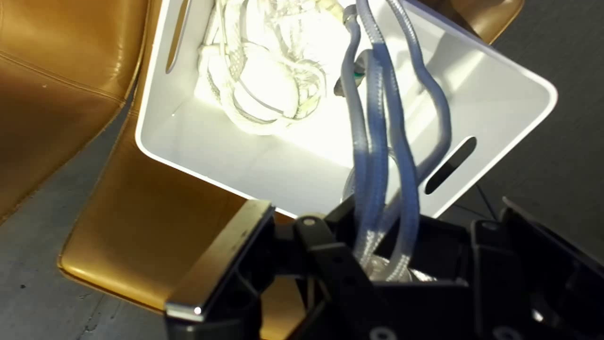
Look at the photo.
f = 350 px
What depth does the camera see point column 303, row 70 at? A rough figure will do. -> ~498 millimeters.
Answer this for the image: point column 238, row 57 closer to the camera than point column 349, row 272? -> No.
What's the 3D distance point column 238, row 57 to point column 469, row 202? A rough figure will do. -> ~1006 millimeters.
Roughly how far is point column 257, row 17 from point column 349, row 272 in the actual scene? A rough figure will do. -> ~445 millimeters.
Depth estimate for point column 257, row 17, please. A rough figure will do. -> ~465 millimeters.
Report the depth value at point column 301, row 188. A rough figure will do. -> ~515 millimeters.
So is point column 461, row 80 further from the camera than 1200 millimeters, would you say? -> No.
